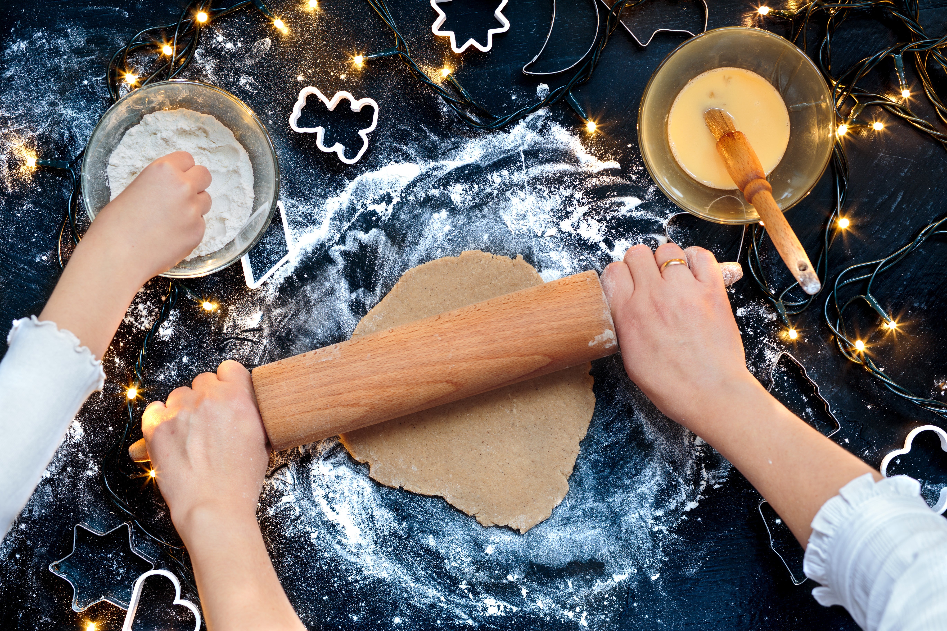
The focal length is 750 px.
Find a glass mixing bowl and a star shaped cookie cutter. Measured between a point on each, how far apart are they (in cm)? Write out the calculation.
Glass mixing bowl: pixel (221, 114), depth ≈ 53.0 cm
Star shaped cookie cutter: pixel (75, 580), depth ≈ 53.5 cm
Offset across the image ≈ 35.0 cm
Depth offset = 53.5 - 53.0 = 0.5 cm
Distance = √(offset across the image² + depth offset²) = √(35.0² + 0.5²) = 35.0 cm
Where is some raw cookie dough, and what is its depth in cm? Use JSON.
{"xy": [479, 429], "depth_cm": 53.5}
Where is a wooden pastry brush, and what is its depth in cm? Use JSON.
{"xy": [760, 195], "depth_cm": 47.7}
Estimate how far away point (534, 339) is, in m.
0.485
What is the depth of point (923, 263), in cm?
55.4
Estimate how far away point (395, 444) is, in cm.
53.5
